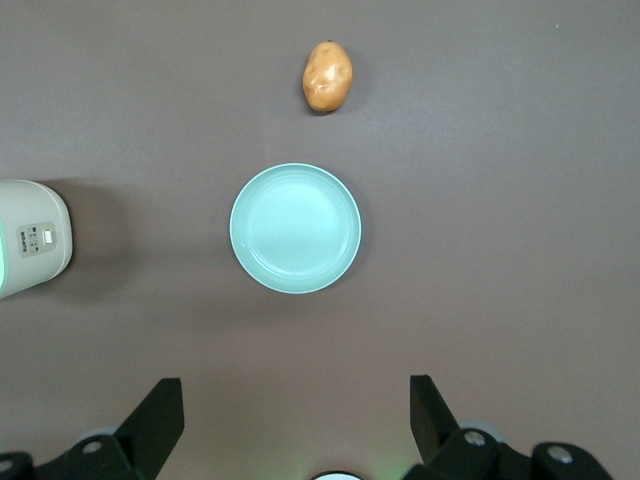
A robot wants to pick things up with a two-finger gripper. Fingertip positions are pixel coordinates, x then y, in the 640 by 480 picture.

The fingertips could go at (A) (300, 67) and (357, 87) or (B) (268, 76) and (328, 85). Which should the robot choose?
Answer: A

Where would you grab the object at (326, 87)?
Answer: [[299, 69], [356, 90]]

